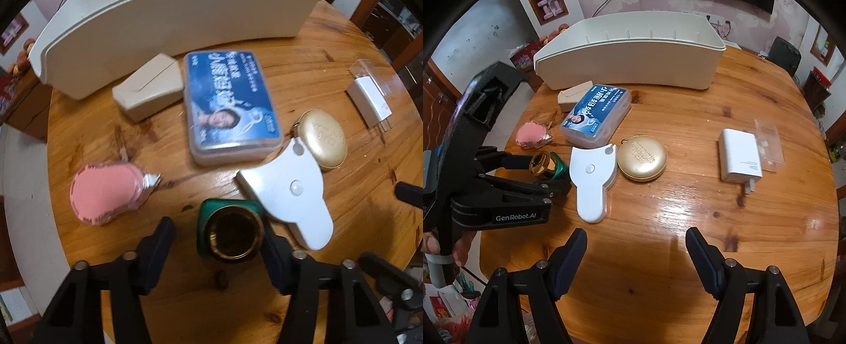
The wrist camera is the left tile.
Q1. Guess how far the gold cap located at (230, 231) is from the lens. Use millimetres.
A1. 89mm

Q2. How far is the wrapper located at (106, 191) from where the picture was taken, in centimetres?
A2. 10.4cm

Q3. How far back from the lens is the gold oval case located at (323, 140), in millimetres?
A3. 112mm

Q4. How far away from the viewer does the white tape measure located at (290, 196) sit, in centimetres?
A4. 9.7cm

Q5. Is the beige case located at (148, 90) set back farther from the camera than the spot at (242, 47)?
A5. No

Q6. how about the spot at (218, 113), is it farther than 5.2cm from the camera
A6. Yes

